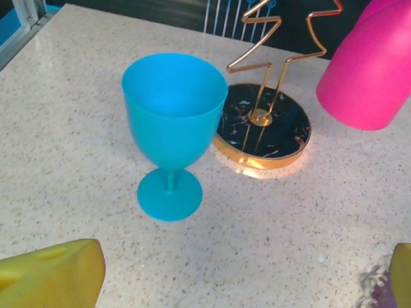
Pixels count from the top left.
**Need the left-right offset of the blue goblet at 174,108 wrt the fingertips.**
Best guess: 68 mm left.

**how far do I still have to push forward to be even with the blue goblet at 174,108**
Roughly 214 mm.

